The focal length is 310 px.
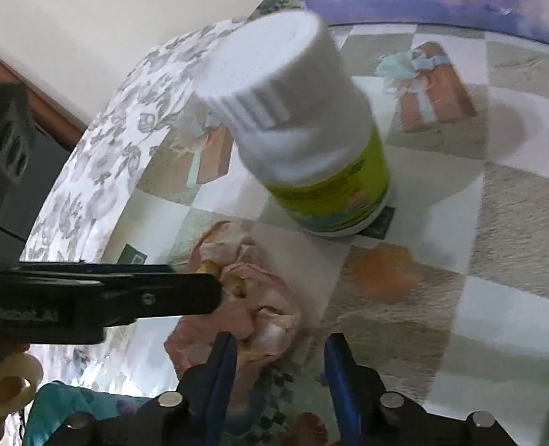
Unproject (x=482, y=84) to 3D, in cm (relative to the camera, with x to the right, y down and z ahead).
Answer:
(13.8, -9.8, 16.2)

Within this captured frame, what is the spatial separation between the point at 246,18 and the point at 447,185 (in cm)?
36.2

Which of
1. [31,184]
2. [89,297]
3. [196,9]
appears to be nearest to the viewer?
[89,297]

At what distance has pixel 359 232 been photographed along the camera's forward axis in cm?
16.0

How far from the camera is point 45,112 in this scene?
1009mm

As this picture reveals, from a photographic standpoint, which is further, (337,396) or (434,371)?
(434,371)

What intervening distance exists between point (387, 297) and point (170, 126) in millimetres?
268

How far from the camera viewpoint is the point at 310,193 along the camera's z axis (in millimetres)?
122

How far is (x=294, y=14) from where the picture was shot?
9.4cm

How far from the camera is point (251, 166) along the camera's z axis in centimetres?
12.2

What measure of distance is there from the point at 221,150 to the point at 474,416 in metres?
0.231

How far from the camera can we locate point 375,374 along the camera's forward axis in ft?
0.285

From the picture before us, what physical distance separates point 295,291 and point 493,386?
0.360 feet

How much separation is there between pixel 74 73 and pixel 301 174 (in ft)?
3.241

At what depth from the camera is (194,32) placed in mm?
429

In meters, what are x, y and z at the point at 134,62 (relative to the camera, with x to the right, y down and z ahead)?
(-0.323, -0.382, 0.611)

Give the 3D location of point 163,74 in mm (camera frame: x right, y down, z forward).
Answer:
(-156, -215, 392)

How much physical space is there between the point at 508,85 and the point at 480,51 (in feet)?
0.144

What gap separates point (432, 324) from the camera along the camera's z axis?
0.402ft

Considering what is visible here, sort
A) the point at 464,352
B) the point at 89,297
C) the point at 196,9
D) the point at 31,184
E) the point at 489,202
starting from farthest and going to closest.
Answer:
the point at 31,184 → the point at 196,9 → the point at 489,202 → the point at 464,352 → the point at 89,297

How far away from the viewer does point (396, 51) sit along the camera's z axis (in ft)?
0.691

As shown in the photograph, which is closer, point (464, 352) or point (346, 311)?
point (464, 352)

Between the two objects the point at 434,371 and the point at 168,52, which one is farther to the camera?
the point at 168,52
